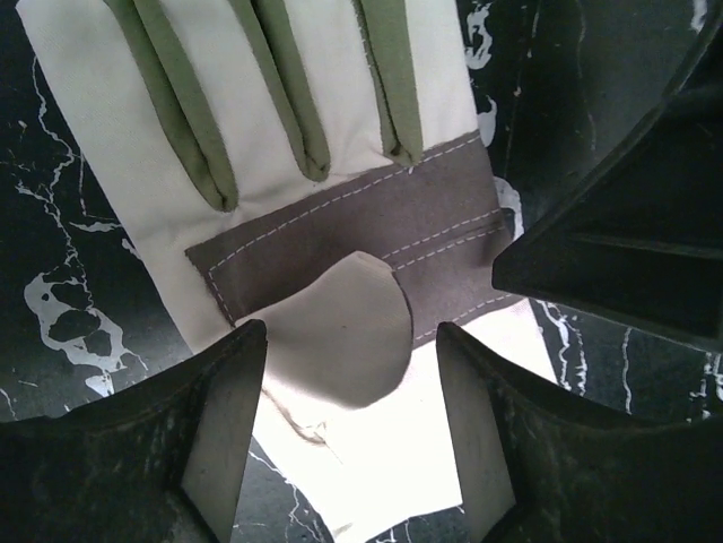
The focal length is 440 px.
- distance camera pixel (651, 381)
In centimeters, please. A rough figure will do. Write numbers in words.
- Twenty-three centimetres
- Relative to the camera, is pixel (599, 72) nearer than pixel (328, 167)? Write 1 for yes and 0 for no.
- 0
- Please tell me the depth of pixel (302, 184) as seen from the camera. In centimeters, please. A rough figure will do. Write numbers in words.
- Sixteen centimetres
